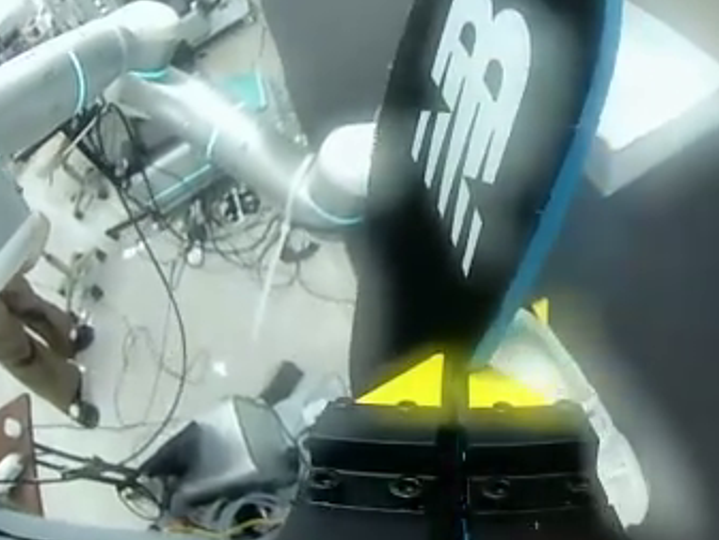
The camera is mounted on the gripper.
The camera sees the point at x=246, y=521 at a depth of 42.7 inches.
Seen from the camera, the point at x=94, y=274 lies further off than the point at x=257, y=523 by about 44.1 inches.
Between the point at x=208, y=287 and the point at x=329, y=165, the one lying at greater depth is the point at x=208, y=287.
From the lens, the point at x=278, y=436 is about 48.8 inches away.
The point at x=696, y=408 is at a depth of 16.2 inches.
